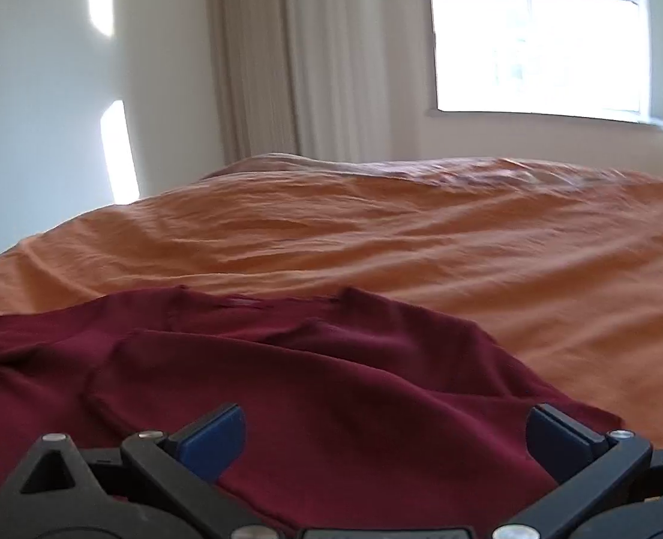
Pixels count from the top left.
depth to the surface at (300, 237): 21.1 in
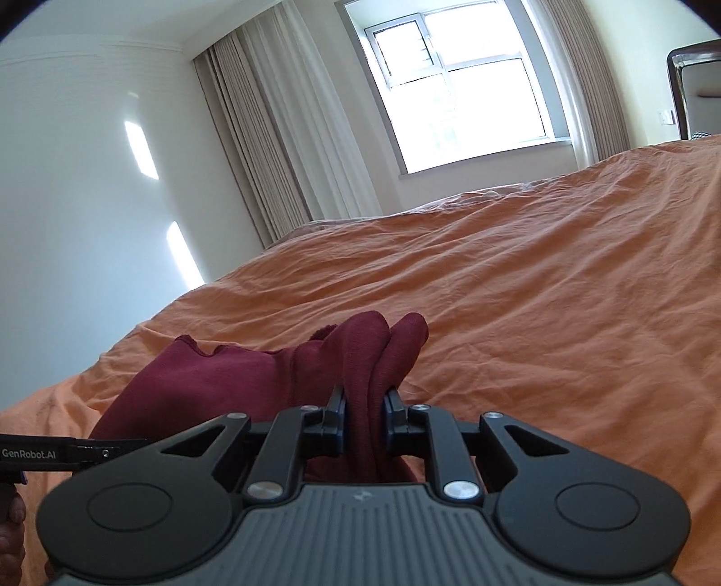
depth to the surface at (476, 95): 97.8 in
